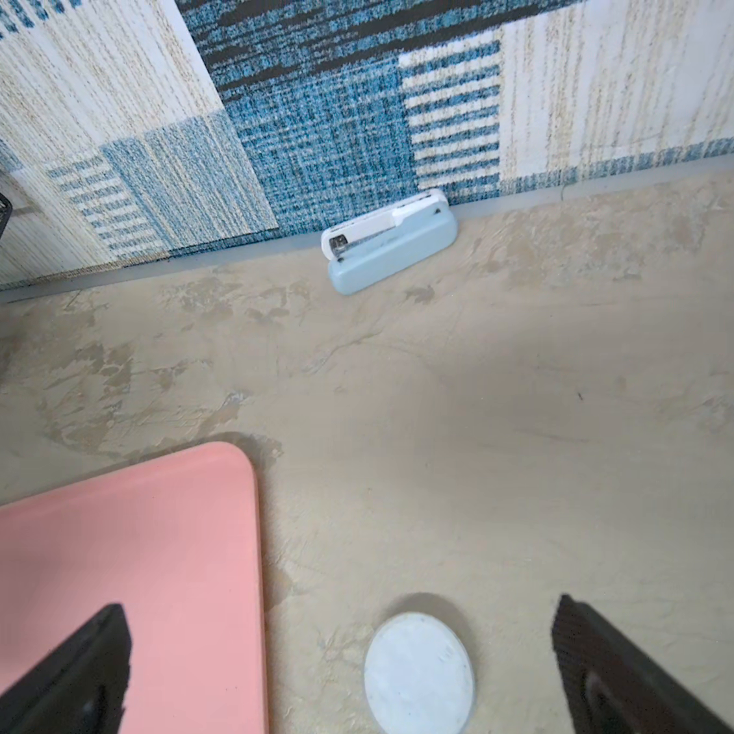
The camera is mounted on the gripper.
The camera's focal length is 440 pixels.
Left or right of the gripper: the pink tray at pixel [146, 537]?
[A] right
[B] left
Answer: [B] left
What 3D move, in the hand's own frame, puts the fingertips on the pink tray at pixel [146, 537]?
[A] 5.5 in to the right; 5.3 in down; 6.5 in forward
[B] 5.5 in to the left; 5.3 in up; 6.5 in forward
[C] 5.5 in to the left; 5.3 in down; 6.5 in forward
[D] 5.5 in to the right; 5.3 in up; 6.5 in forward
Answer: [C] 5.5 in to the left; 5.3 in down; 6.5 in forward
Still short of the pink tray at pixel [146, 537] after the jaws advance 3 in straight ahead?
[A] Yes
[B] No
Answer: [A] Yes
